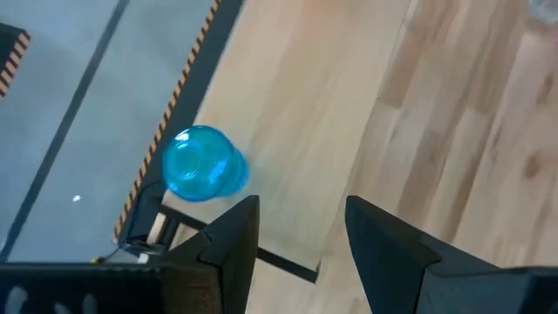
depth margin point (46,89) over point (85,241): 22 centimeters
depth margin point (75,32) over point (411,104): 126 centimeters
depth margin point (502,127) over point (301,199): 11 centimeters
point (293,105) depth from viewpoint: 33 centimeters
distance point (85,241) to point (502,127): 175 centimeters
